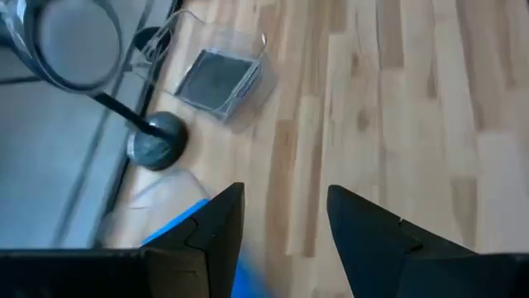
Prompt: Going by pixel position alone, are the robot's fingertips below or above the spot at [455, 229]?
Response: Above

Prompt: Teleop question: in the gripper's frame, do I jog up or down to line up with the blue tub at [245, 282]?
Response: Down

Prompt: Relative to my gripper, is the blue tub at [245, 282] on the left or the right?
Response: Left

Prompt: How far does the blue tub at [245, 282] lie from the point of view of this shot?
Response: 38.9cm

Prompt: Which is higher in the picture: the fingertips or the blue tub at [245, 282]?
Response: The fingertips

